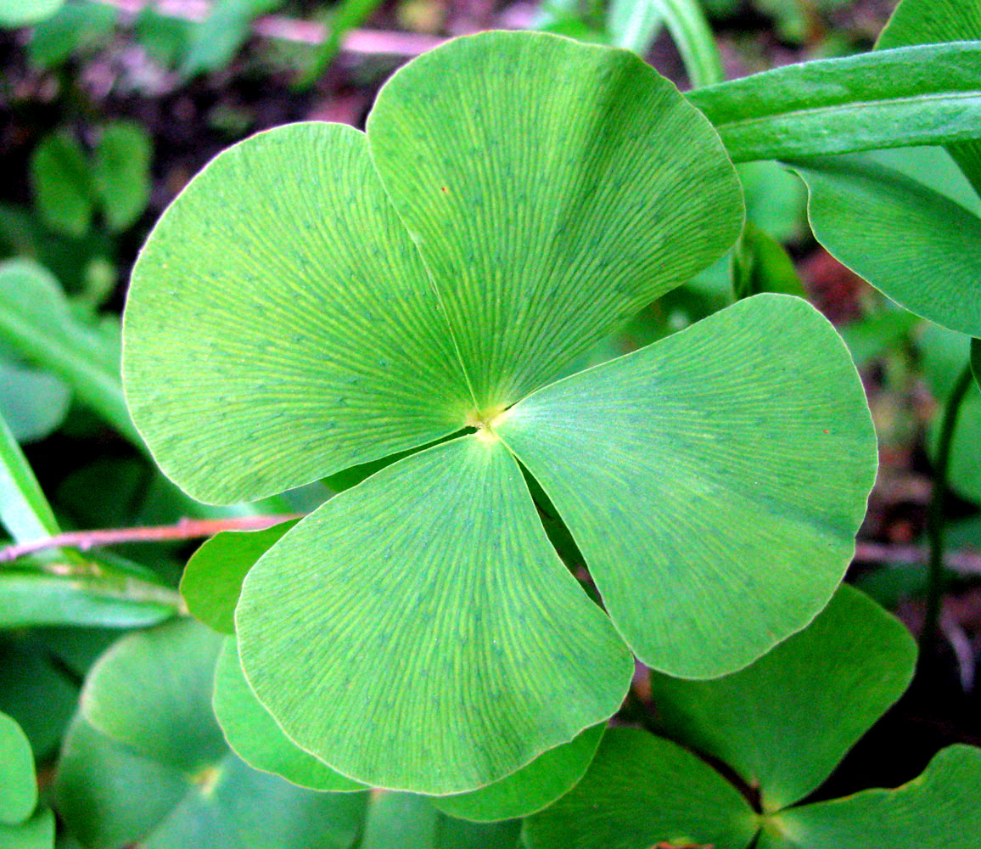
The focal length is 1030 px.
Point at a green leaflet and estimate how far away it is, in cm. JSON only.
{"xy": [439, 635], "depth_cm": 4.8}
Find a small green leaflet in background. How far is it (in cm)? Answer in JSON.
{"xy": [794, 699], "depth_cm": 6.0}
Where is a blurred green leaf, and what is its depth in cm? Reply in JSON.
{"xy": [225, 573], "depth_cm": 5.5}
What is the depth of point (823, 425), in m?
0.049
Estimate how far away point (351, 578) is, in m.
0.049
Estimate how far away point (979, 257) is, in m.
0.054
